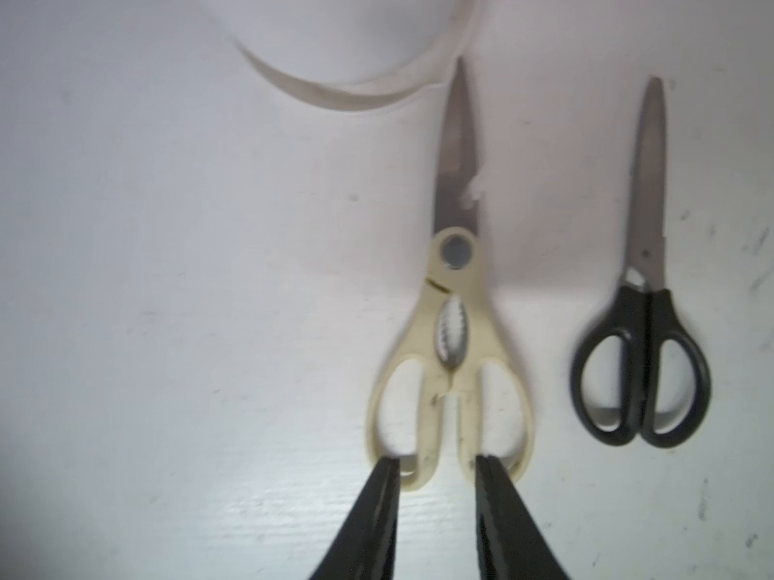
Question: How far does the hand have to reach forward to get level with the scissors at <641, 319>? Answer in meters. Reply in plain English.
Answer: The along-axis distance from the fingertips to the scissors at <641, 319> works out to 0.075 m.

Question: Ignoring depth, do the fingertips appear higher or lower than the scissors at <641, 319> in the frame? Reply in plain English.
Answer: In the frame, the fingertips appear lower than the scissors at <641, 319>.

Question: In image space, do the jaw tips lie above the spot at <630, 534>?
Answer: Yes.

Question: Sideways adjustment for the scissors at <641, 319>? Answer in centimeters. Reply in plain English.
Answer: Laterally, the scissors at <641, 319> lies away from the gripper tips by 10.2 cm right.

